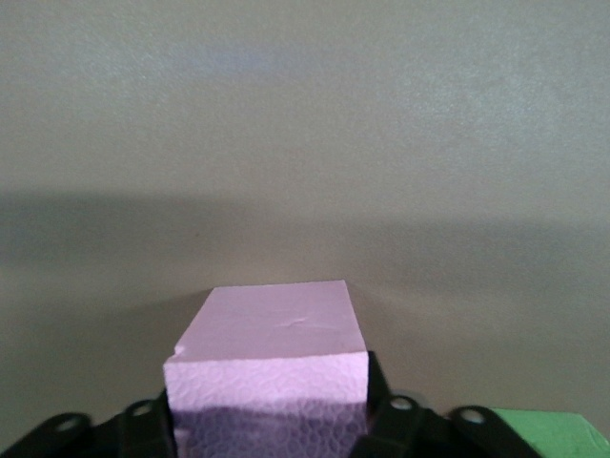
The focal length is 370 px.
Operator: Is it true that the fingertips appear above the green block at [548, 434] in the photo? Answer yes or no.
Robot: yes
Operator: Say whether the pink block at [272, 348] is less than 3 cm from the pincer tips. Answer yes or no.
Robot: no
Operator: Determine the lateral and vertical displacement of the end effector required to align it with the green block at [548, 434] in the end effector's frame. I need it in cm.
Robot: right by 12.4 cm and down by 3.7 cm
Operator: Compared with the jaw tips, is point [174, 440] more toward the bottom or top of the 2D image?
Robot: bottom
